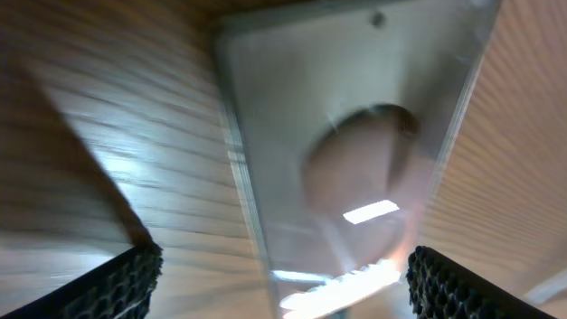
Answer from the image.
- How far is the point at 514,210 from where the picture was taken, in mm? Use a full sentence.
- The point at 514,210 has a depth from the camera of 217 mm.
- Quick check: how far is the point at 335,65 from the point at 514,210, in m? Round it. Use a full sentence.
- Measured point to point, the point at 335,65 and the point at 514,210 are 0.22 m apart.
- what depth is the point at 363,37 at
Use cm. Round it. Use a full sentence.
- The distance from the camera to the point at 363,37 is 8 cm.
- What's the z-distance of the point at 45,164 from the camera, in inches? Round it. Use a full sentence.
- In this image, the depth of the point at 45,164 is roughly 3 in.
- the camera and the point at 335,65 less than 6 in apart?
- yes
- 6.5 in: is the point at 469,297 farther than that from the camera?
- no
